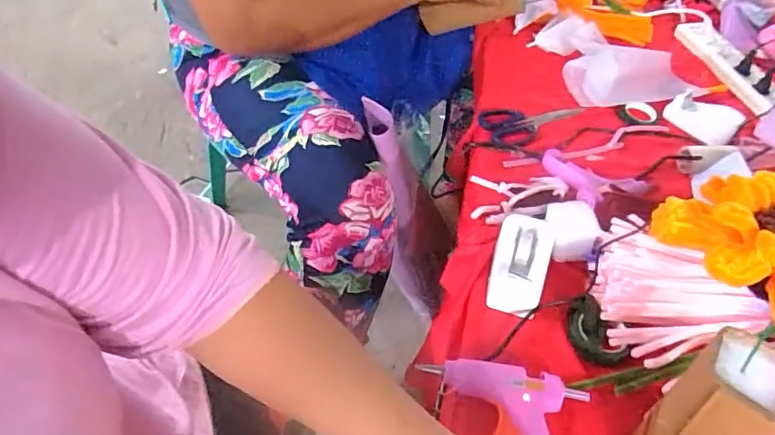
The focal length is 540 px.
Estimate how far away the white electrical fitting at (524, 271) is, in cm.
56.0
